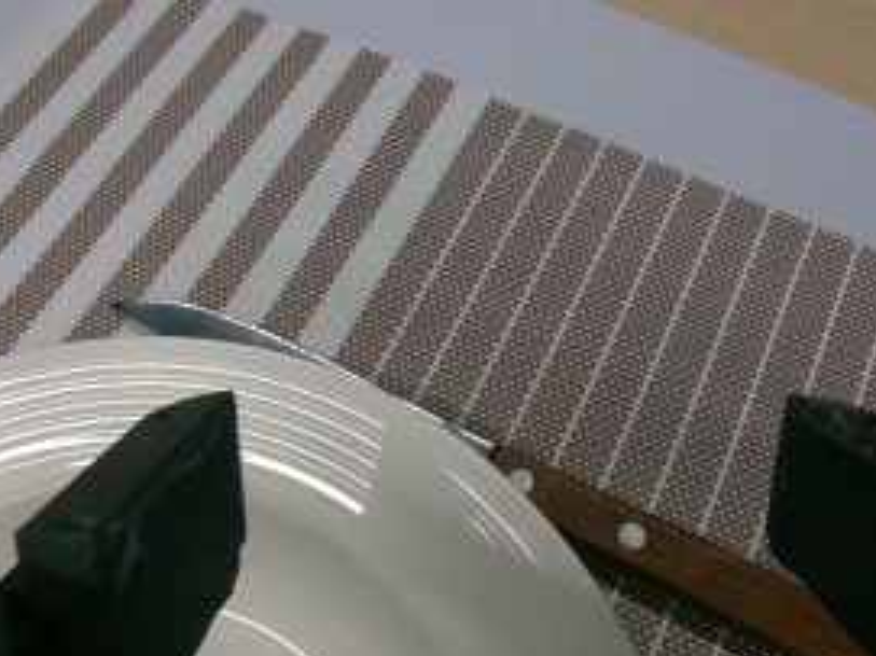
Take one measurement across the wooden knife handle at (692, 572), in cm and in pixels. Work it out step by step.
True size ~ 1.4 cm
Opposite edges: (680, 597), (708, 543)
Size in pixels = sqrt((708 - 680)**2 + (597 - 543)**2) = 61 px
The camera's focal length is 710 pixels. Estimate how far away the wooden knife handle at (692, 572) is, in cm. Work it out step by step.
Depth = focal length * true size / size in pixels = 710 * 1.4 / 61 = 16.3 cm
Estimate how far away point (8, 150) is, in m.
0.209
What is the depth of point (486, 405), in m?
0.178
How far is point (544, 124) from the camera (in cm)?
21.0
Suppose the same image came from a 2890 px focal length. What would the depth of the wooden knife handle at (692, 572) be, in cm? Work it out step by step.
Depth = focal length * true size / size in pixels = 2890 * 1.4 / 61 = 66.3 cm
